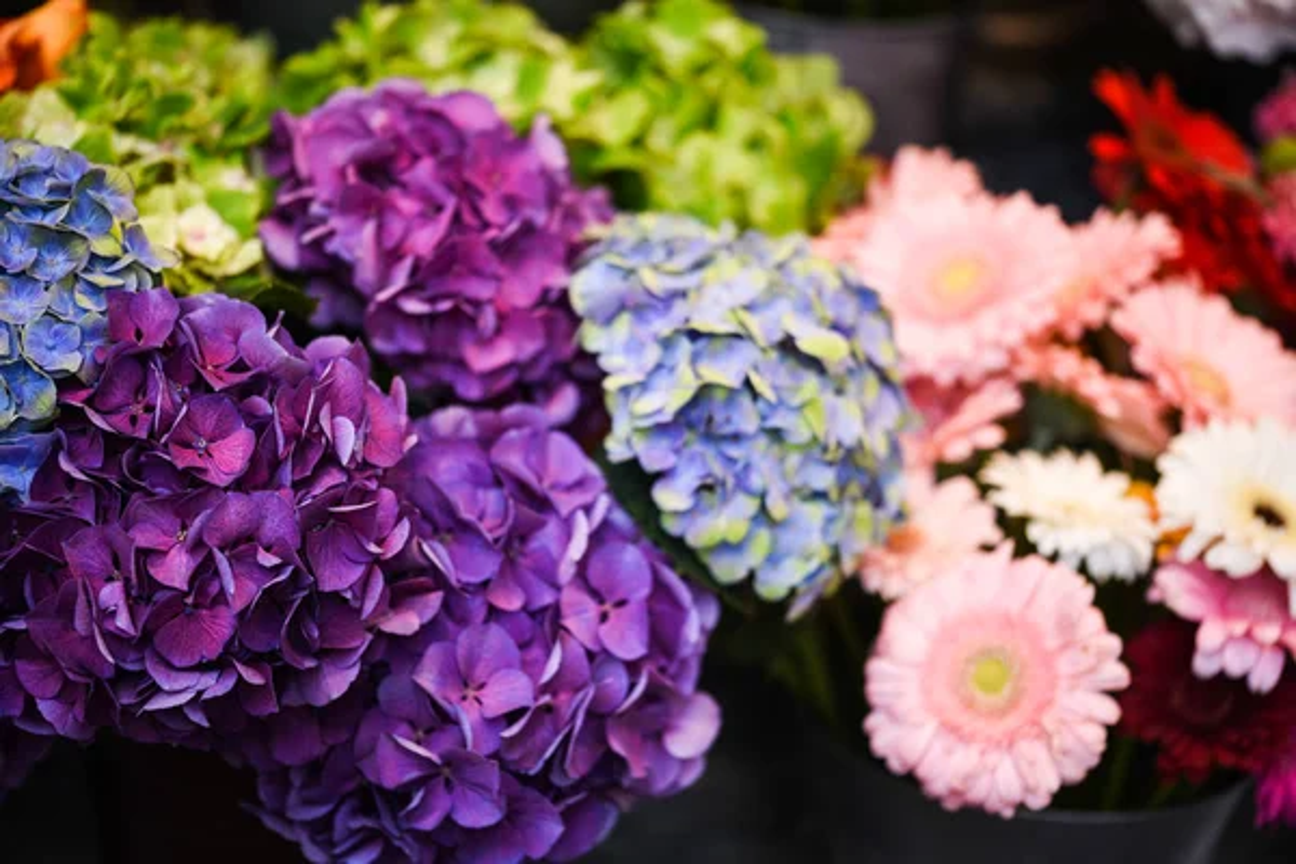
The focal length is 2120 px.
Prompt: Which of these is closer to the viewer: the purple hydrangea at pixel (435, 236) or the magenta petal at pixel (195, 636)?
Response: Looks like the magenta petal.

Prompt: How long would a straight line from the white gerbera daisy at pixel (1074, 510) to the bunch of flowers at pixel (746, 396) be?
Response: ~6.3 inches

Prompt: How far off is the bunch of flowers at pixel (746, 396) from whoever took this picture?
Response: The depth is 32.8 inches.

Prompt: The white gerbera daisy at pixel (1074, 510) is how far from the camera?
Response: Looks like 35.1 inches.

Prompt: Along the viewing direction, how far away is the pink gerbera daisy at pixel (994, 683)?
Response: 33.6 inches, roughly.

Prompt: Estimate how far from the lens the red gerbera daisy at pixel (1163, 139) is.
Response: Roughly 41.3 inches.

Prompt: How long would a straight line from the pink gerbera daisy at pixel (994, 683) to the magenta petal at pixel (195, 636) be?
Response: Just about 12.6 inches.

